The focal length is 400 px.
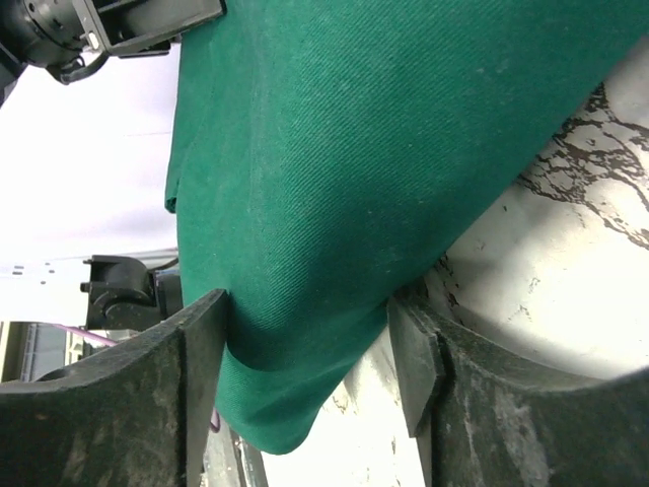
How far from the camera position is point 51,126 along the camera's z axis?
57.5cm

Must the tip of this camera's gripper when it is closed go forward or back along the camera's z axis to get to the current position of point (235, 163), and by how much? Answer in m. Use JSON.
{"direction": "forward", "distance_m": 0.029}

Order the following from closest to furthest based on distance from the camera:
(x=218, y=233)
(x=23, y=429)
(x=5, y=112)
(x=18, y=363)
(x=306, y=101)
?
(x=23, y=429)
(x=306, y=101)
(x=218, y=233)
(x=5, y=112)
(x=18, y=363)

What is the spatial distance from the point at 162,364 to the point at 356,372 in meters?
0.125

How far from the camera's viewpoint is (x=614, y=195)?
8.5cm

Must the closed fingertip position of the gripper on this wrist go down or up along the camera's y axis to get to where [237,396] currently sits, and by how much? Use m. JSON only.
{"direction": "down", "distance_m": 0.040}

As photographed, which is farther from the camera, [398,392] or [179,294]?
[179,294]

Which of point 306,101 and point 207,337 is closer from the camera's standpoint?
point 306,101

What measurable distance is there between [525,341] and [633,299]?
0.099 ft

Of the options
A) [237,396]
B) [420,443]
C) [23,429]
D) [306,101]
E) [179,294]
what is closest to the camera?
[23,429]

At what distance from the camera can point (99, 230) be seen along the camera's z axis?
2.485 feet

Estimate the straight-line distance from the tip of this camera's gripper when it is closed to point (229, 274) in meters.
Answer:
0.031

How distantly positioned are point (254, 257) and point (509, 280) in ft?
0.243

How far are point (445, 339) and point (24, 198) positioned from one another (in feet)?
2.529

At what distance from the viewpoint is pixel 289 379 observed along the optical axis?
149 mm

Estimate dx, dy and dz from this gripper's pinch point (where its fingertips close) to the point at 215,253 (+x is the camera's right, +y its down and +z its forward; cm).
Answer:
(-4.3, -1.5, 3.1)

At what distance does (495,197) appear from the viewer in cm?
9.7

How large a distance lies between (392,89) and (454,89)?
0.45 inches

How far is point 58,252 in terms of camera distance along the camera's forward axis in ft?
2.502

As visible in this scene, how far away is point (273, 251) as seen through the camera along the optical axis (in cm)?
10.8

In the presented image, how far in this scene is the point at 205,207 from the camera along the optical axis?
204 millimetres

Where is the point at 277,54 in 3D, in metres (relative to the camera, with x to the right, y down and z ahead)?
(-0.011, -0.043, 0.090)

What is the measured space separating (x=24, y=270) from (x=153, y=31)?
1.013 ft

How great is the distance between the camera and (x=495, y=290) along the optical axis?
116mm

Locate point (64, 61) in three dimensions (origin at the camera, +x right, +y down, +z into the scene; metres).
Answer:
(-0.216, -0.152, 0.326)

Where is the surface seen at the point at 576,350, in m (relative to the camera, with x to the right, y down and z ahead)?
(0.060, 0.025, 0.094)
